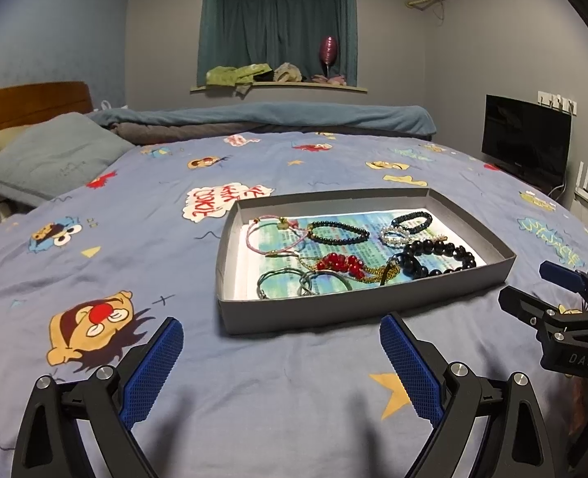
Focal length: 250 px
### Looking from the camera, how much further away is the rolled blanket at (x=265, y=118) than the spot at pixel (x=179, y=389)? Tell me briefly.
Approximately 95.3 cm.

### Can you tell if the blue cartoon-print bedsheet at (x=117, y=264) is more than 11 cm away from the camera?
yes

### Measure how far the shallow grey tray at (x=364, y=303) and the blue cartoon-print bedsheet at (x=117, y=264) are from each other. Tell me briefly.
approx 26.8 cm

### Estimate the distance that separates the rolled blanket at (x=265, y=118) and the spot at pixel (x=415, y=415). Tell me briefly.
Looks like 119.0 cm.

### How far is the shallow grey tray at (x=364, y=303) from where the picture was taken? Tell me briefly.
Approximately 17.6 cm.

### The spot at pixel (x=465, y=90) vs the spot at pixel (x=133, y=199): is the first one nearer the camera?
no

